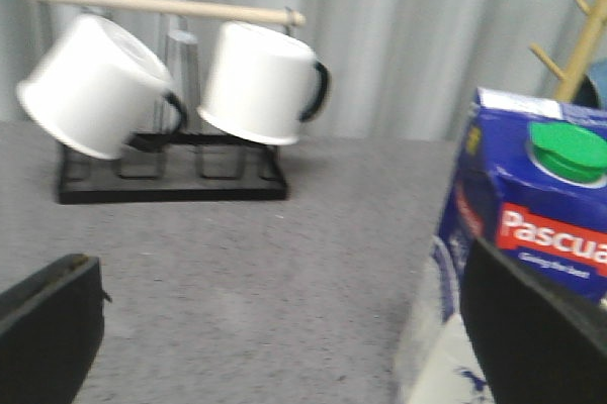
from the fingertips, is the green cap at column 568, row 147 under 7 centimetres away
no
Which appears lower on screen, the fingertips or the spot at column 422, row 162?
The fingertips are lower in the photo.
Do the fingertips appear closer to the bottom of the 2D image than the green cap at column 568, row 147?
Yes.
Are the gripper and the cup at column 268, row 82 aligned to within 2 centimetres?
yes
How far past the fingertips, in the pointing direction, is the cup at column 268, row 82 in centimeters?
Roughly 33.1 centimetres ahead of the tips.
